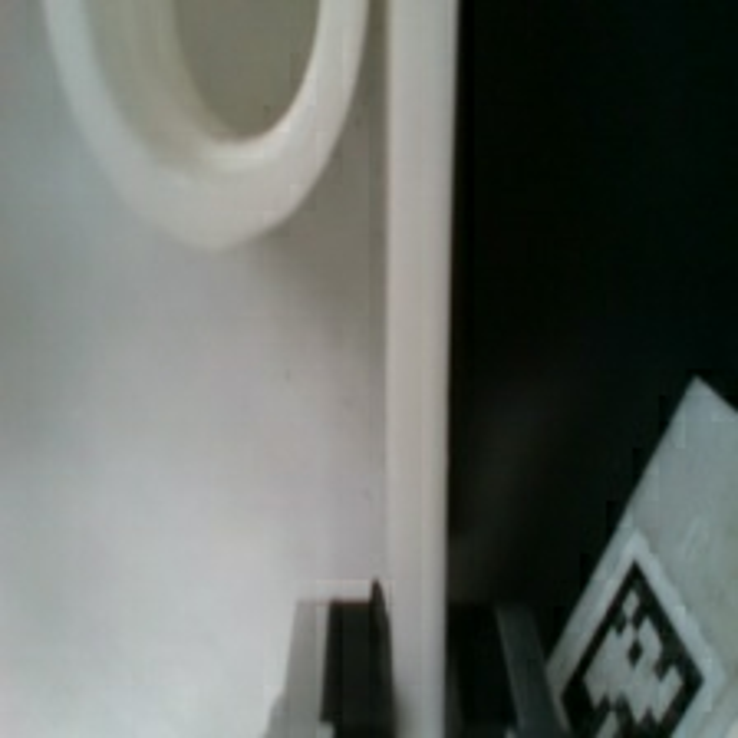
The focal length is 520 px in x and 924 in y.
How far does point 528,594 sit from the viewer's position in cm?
10.1

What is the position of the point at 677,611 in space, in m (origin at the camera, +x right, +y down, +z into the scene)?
(0.049, 0.023, 0.085)

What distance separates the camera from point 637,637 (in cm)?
9.0

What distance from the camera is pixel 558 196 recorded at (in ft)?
0.29

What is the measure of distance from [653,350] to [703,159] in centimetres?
1.9

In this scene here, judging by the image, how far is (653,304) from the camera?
91 mm

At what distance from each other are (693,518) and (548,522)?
2.3 cm

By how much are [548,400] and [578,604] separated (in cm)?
2.5

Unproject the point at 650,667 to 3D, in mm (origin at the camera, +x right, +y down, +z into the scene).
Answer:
(46, 28, 86)

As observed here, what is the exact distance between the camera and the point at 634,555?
3.75 inches

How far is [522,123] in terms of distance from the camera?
3.38 inches

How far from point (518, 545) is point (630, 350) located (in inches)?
1.11

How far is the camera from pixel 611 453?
0.10 meters

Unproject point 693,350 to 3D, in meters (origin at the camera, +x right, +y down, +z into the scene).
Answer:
(0.057, -0.001, 0.093)

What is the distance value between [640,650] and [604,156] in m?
0.05

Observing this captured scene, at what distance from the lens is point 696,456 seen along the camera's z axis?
0.09 meters

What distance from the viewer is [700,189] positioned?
8.8 cm
